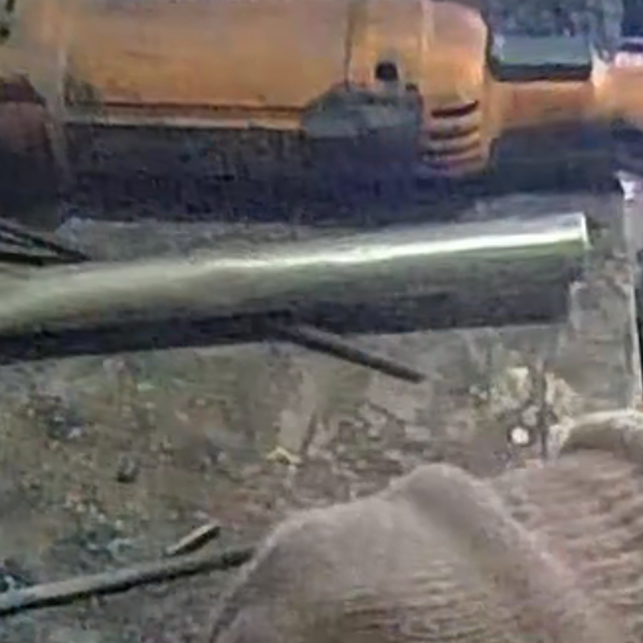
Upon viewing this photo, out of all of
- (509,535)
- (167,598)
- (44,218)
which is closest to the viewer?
(509,535)

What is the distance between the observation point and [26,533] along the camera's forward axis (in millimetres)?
410

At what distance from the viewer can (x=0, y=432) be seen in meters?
0.44

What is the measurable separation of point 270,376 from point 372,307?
4.3cm

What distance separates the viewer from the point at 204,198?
0.49 m

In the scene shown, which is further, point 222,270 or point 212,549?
point 222,270

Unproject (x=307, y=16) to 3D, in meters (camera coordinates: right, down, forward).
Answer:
(-0.005, -0.105, 0.464)

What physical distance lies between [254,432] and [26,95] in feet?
0.47

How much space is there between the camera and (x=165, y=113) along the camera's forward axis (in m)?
0.46

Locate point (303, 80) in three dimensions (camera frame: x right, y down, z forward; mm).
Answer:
(-7, -82, 455)

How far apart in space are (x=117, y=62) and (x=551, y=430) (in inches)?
7.68

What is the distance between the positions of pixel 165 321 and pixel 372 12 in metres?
0.13

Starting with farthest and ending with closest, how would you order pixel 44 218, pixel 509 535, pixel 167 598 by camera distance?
pixel 44 218 > pixel 167 598 > pixel 509 535

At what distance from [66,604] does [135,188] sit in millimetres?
171

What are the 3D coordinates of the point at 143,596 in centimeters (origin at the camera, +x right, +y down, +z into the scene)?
(-5.5, 8.5, 39.0)

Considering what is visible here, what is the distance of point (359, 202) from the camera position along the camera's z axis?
19.30 inches

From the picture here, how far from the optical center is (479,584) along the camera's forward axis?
235 millimetres

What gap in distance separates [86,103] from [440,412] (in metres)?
0.16

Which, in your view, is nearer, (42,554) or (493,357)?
(42,554)

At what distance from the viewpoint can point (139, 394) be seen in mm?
444

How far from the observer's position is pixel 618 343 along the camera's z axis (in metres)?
0.45

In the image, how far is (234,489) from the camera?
1.371ft

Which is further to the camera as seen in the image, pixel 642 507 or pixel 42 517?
pixel 42 517
